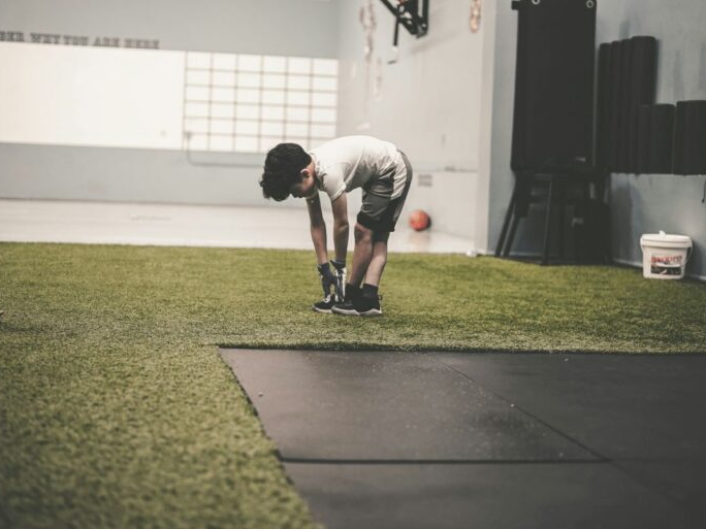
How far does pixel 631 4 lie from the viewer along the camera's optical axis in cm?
606

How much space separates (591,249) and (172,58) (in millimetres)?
8104

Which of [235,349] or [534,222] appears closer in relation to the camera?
[235,349]

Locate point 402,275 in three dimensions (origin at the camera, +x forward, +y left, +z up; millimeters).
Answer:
(4990, -263, -61)

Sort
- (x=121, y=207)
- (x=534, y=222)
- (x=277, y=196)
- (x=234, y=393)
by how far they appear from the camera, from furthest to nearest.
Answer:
(x=121, y=207) → (x=534, y=222) → (x=277, y=196) → (x=234, y=393)

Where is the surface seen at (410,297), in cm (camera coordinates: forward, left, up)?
(412, -25, -15)

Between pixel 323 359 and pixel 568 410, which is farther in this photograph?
pixel 323 359

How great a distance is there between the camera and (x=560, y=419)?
215 cm

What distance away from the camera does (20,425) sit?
1.83 meters

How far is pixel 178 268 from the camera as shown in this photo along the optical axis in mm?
4852

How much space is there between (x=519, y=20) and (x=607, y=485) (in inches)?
189

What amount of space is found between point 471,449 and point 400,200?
74.2 inches

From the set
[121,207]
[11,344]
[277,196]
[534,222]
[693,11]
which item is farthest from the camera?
[121,207]

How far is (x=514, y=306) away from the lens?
13.0ft

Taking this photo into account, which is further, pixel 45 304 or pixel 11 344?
pixel 45 304

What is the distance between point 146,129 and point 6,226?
5664 millimetres

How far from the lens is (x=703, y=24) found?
17.3 feet

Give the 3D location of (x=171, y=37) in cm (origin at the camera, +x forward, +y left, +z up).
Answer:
(1262, 247, 310)

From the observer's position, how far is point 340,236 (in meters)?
3.51

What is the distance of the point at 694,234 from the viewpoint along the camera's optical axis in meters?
5.35

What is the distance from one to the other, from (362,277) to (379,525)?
2.20m

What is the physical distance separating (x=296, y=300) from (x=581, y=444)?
208cm

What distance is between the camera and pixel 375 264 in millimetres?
3576
